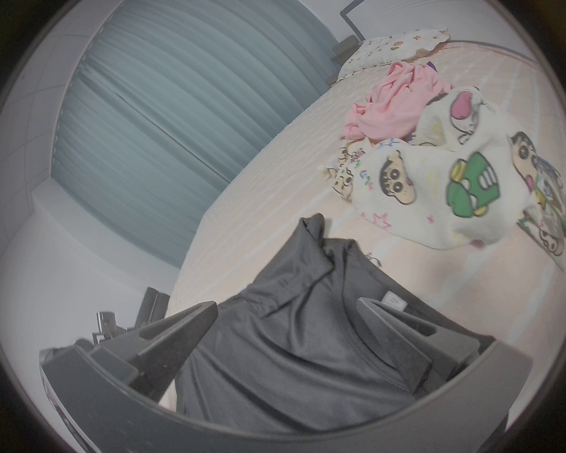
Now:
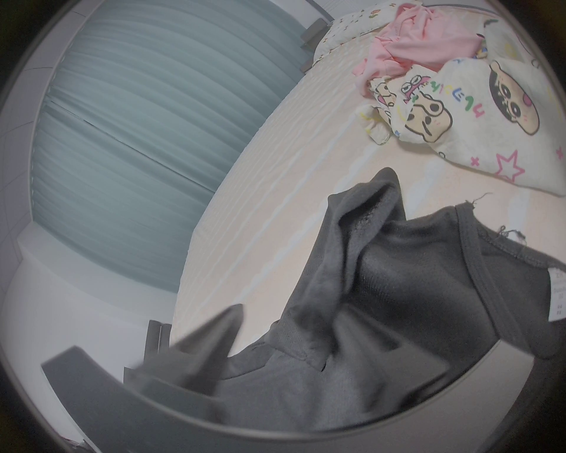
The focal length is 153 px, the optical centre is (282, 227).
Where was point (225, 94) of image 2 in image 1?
[253, 95]
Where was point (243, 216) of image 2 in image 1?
[248, 213]
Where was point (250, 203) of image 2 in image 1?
[254, 205]
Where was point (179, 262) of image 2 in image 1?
[186, 240]
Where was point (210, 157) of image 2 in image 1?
[230, 150]
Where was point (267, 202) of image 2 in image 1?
[265, 208]
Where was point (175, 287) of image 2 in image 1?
[179, 261]
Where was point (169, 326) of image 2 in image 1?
[165, 295]
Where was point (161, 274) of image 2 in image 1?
[167, 247]
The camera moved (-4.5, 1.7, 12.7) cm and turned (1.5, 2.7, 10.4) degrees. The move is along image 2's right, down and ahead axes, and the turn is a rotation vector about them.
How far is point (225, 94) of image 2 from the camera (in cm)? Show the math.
Same point in image 1: (253, 95)
Lens distortion: too large to triangulate
Depth by eye ≈ 90.7 cm
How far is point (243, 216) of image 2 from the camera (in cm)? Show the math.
Same point in image 1: (248, 213)
Lens distortion: small
With the camera's turn undone = (248, 213) rotated by (-1.5, -2.7, -10.4) degrees = (239, 224)
Parallax in y = 224 - 216 = 8 px, too small to triangulate
Depth by eye ≈ 35.5 cm
